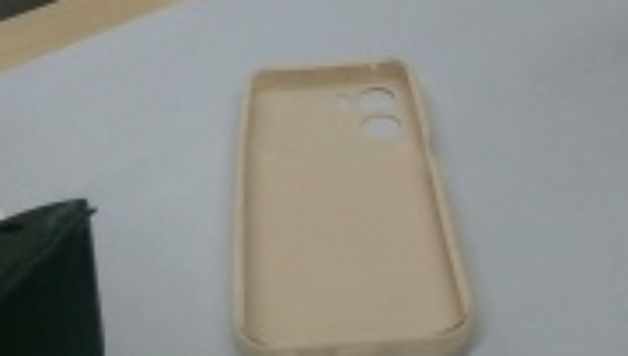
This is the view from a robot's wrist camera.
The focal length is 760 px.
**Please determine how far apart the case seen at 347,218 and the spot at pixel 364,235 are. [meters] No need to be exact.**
0.01 m

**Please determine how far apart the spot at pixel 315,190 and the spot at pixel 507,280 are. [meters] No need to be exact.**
0.09 m

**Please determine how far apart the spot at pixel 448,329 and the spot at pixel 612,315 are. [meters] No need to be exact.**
0.06 m

